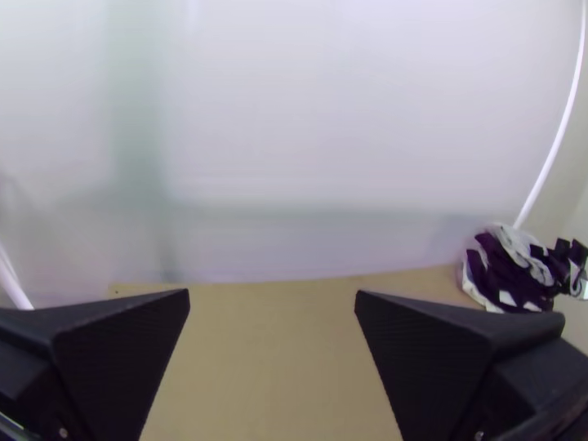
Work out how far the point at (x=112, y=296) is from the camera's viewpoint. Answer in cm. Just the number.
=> 51.1
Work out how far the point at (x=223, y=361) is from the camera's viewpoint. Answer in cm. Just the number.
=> 46.0
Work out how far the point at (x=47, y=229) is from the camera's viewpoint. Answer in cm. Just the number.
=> 47.5
